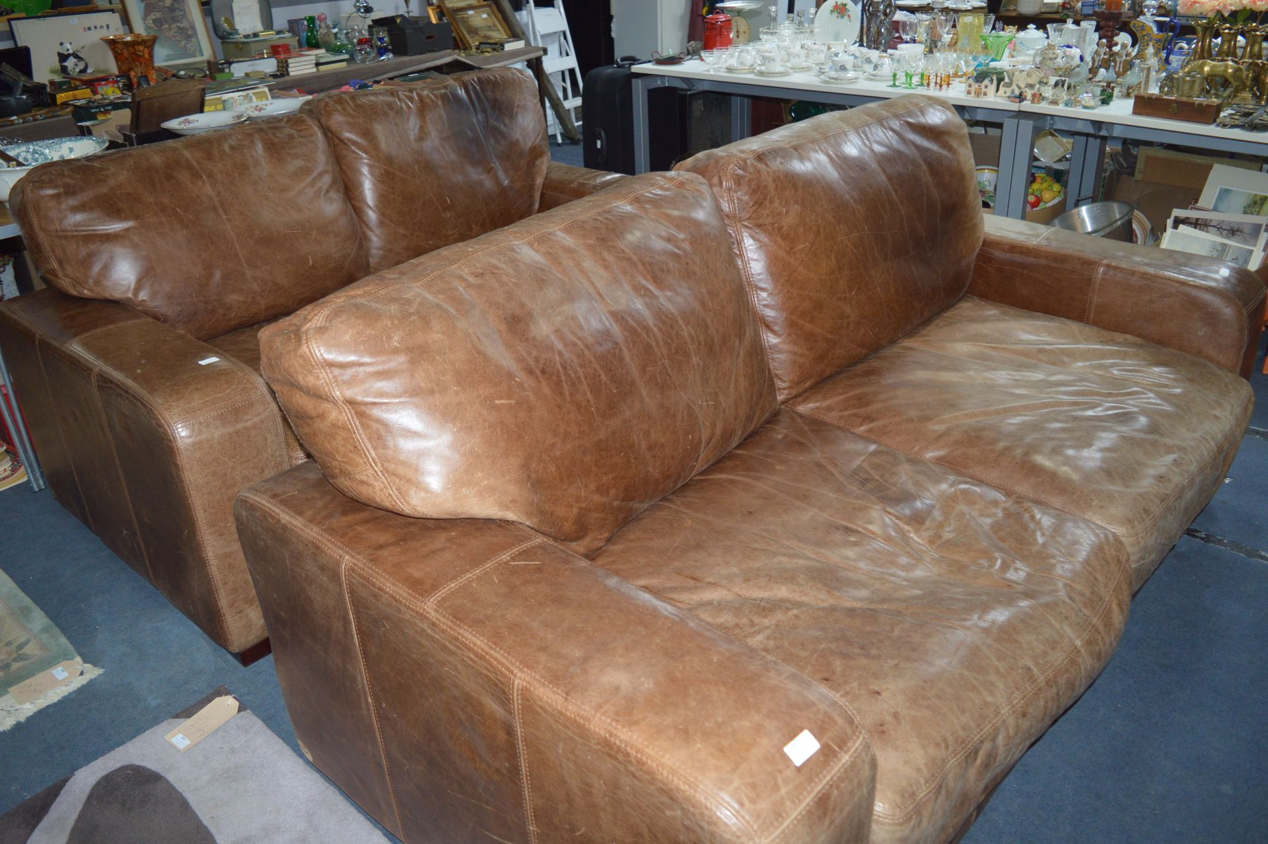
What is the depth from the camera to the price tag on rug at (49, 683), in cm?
181.5
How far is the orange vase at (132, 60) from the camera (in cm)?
398.8
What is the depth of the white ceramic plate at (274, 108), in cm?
319.3
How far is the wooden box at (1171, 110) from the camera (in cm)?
255.1
